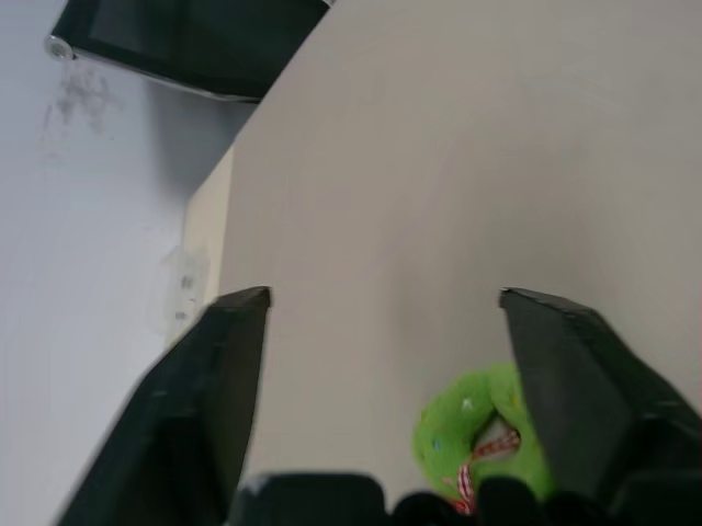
Question: Camera-to-green toy located at <483, 439> range, in cm? Digits only.
Answer: 19.3

Question: In this picture, how far from the camera is point <63, 153>, in cm? Digits only.
Answer: 75.3

Question: If I'm looking through this camera, how far away is point <97, 57>, in cm? Digits only.
Answer: 67.1

Question: Tell me the distance from the camera to point <406, 99>. (in cm) Digits only.
Answer: 32.8

Question: If I drew a straight line from the green toy located at <483, 439> to point <35, 143>, how long would it be, in cm? Digits only.
Answer: 86.1

Question: Depth estimate for point <684, 409>, please. (in cm) Digits only.
Answer: 6.2

